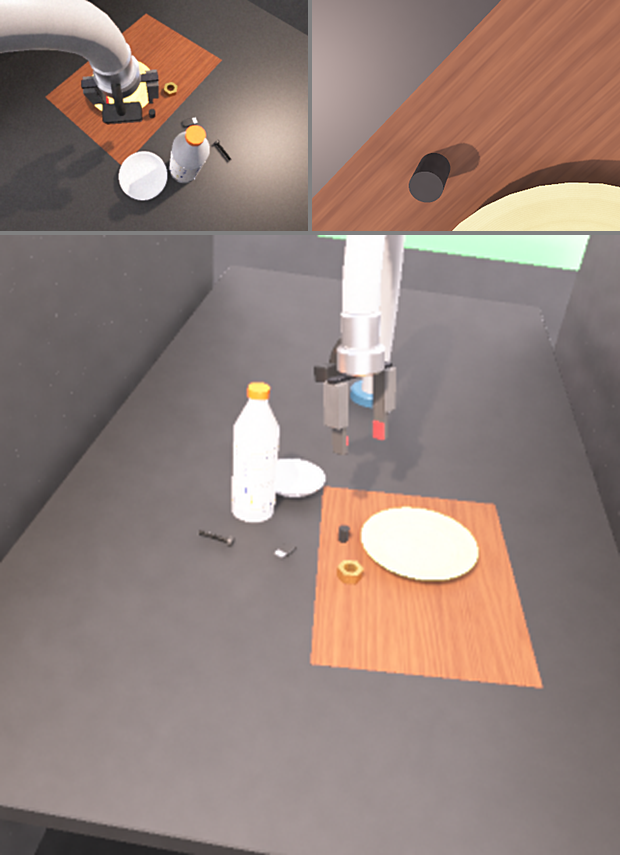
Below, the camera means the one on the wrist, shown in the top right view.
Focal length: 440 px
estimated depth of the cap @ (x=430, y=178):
8.3 in
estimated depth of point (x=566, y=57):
8.2 in
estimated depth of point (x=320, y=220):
10.0 in
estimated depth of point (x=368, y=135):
9.2 in
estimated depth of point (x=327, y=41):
8.7 in
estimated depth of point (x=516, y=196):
8.4 in
